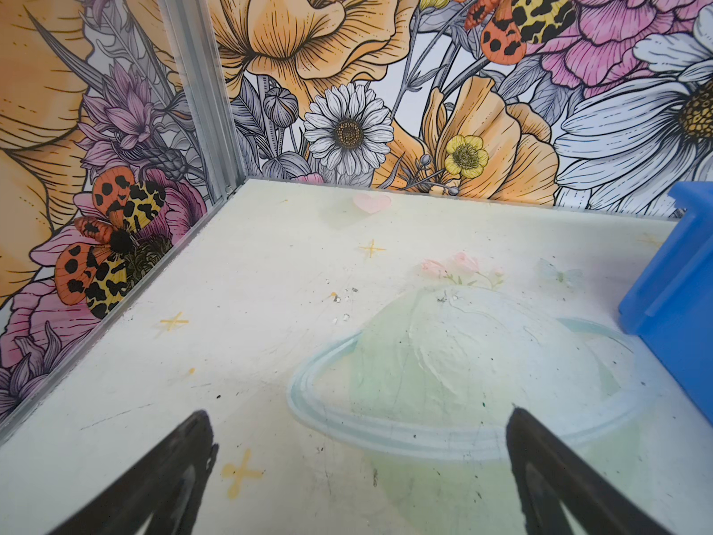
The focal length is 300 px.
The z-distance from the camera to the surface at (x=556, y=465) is 7.4 cm.
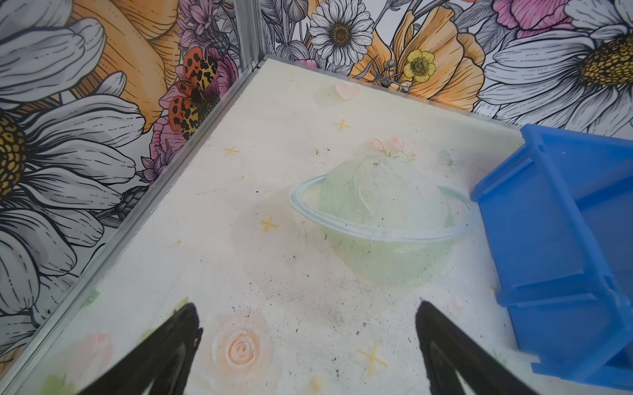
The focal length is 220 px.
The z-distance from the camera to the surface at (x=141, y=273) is 26.3 cm.
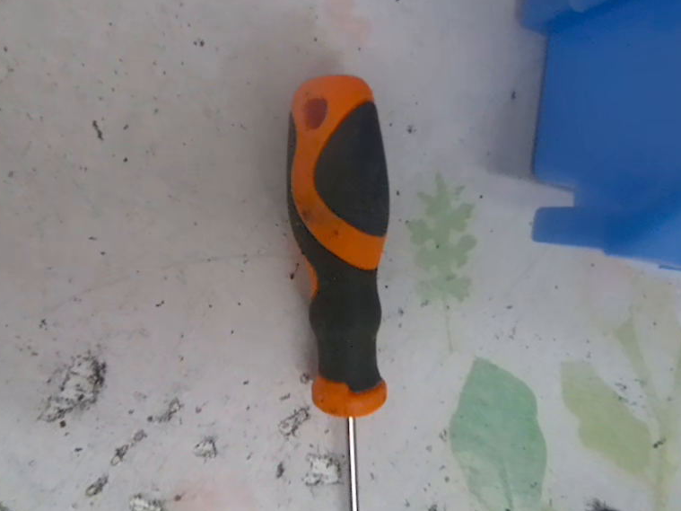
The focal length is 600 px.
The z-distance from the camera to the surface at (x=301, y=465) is 17.1 cm.
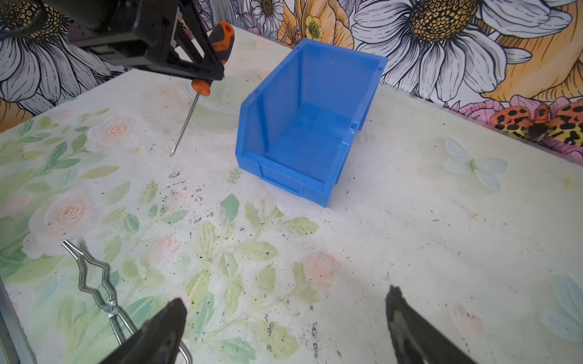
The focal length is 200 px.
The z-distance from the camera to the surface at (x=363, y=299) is 25.4 cm.
